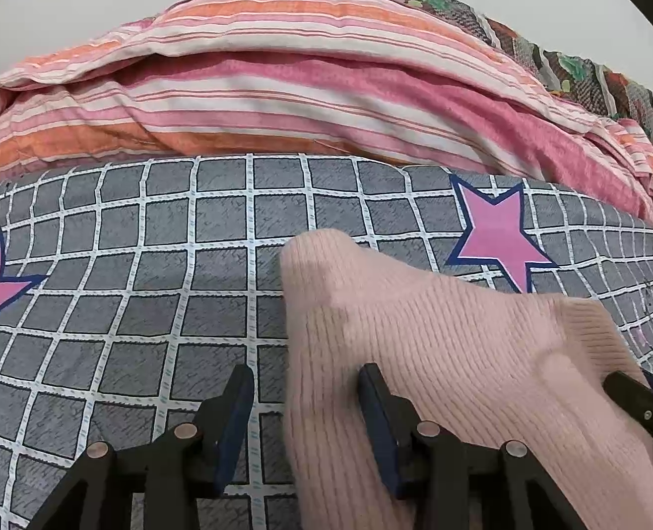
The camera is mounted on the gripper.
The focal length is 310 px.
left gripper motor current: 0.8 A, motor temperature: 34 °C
Operator: Which of the striped pink quilt at x=310, y=89 or the pale pink ribbed knit garment at x=435, y=346 is the shorter distance from the camera? Reply in plain English.
Robot: Of the striped pink quilt at x=310, y=89 and the pale pink ribbed knit garment at x=435, y=346, the lower depth value goes to the pale pink ribbed knit garment.
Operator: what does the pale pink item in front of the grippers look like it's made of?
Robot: it looks like a soft ribbed knit fabric.
Operator: Camera distance of the grey checked bedcover at x=137, y=299? Reply in plain English.
Robot: The distance from the camera to the grey checked bedcover at x=137, y=299 is 16.5 cm.
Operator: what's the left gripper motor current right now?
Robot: 0.8 A
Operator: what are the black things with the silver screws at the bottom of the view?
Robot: gripper jaws
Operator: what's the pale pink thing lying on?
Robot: it's lying on the grey checked bedding with the stars.
